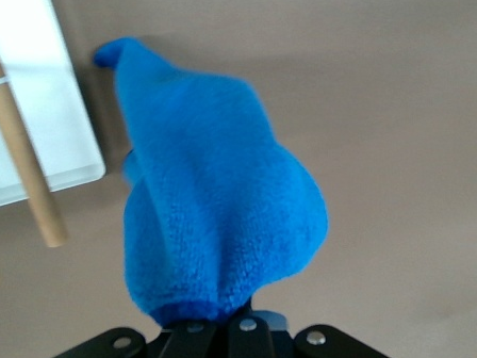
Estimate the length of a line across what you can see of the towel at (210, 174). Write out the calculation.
Actual size ≈ 6.6 cm
Endpoints: (131, 186), (298, 162)
Size in pixels = √((298 - 131)² + (186 - 162)²) = 169 px
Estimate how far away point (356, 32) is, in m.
0.416
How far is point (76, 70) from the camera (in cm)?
34.8
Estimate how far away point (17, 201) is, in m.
0.368
